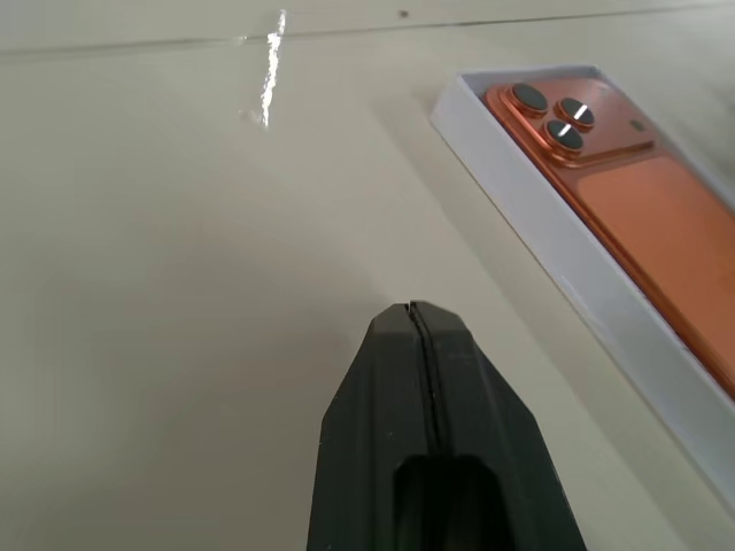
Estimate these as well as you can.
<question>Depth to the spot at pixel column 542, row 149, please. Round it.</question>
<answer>approximately 0.15 meters</answer>
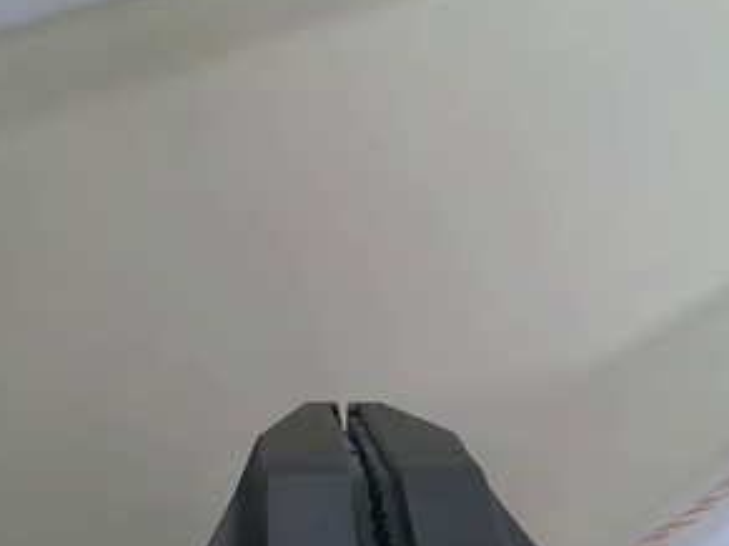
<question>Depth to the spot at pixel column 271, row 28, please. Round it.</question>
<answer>approximately 0.14 meters</answer>
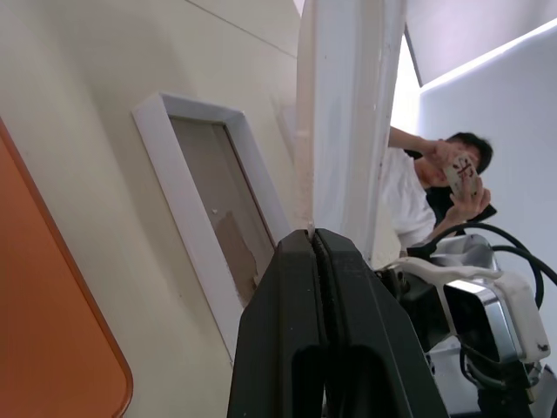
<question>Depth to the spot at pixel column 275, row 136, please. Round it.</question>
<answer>approximately 0.35 meters</answer>
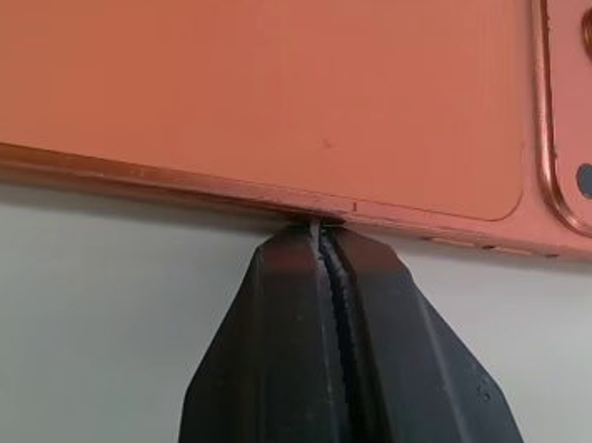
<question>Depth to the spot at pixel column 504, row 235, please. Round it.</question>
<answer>approximately 0.12 meters</answer>
